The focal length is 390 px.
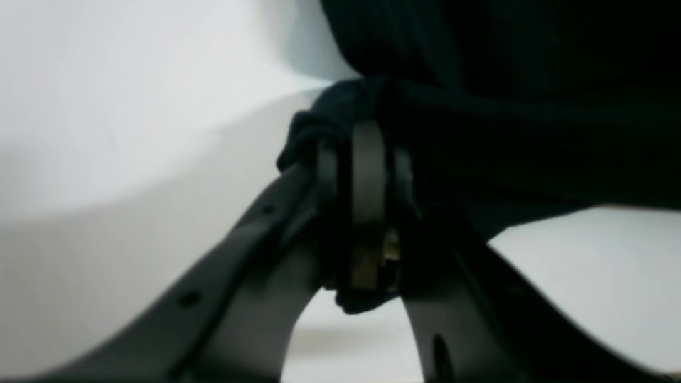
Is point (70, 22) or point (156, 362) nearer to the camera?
point (156, 362)

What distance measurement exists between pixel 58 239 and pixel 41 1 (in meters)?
0.099

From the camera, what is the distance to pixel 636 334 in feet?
0.501

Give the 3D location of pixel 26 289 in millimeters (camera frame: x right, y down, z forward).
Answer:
(-150, 47, 194)

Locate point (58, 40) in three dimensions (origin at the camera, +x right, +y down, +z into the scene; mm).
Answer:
(-106, -57, 146)

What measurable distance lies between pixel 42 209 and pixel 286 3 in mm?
142

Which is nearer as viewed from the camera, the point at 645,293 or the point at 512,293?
the point at 512,293

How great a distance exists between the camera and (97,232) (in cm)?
17.0

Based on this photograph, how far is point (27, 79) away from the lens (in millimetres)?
156

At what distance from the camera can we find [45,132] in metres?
0.161

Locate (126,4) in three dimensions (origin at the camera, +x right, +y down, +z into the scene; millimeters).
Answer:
(-74, -65, 134)

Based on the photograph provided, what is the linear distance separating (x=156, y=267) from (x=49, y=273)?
6.0 centimetres

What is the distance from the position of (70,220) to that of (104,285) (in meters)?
0.032

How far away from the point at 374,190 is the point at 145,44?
0.341 feet

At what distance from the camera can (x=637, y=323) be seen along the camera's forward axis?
151 mm

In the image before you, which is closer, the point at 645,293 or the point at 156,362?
the point at 156,362

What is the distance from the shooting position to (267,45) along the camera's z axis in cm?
12.4

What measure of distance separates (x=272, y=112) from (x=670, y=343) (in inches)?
7.08

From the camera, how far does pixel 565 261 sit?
0.152 m

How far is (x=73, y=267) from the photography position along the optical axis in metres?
0.180

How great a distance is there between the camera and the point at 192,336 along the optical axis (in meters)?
0.057
